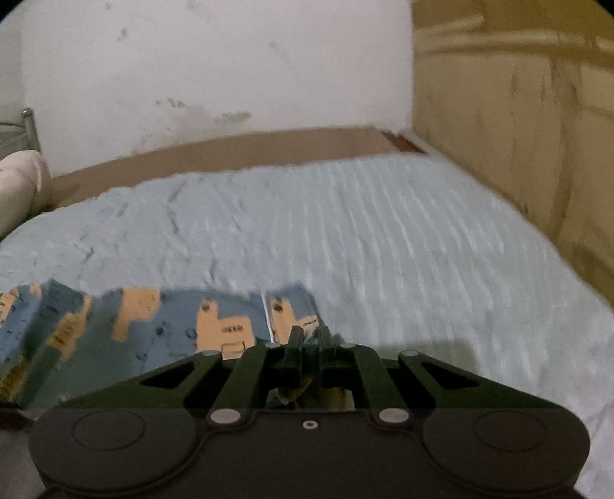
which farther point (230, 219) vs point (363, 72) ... point (363, 72)
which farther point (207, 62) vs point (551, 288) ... point (207, 62)
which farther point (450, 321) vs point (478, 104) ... point (478, 104)
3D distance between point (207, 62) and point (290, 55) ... 15 inches
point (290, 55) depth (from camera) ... 40 inches
